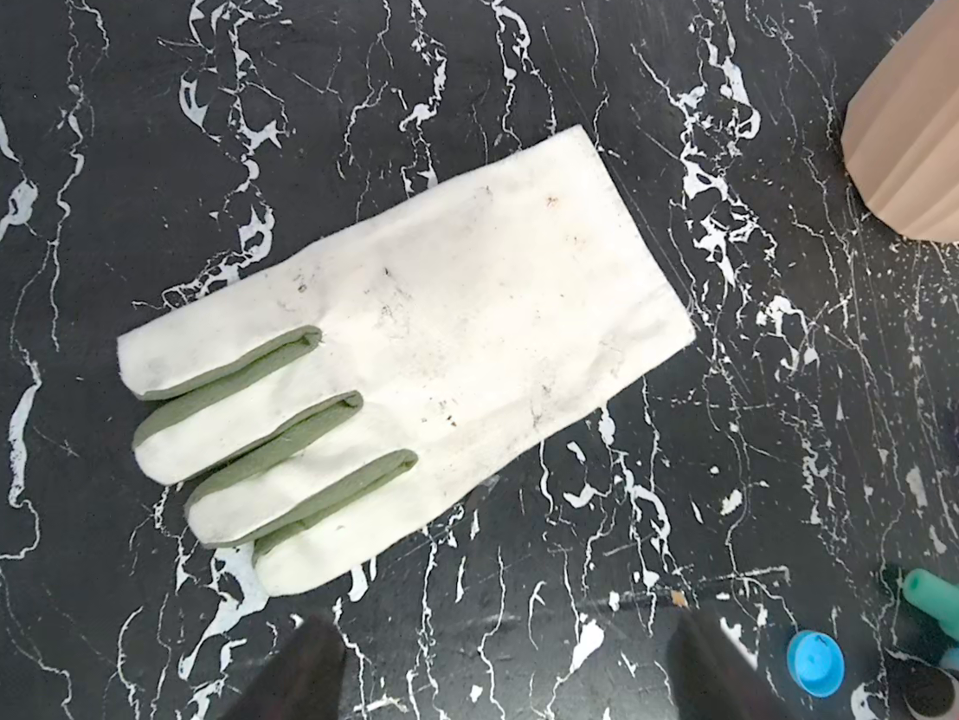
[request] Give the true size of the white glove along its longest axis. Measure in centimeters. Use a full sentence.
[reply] The true length of the white glove, not its pixel size, is 24.7 cm.
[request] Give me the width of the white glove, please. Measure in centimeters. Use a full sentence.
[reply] The width across the white glove works out to 13.3 cm.
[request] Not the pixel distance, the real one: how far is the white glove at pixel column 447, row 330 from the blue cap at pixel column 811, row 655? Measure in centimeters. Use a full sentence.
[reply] The distance separating the white glove at pixel column 447, row 330 and the blue cap at pixel column 811, row 655 is roughly 23.4 cm.
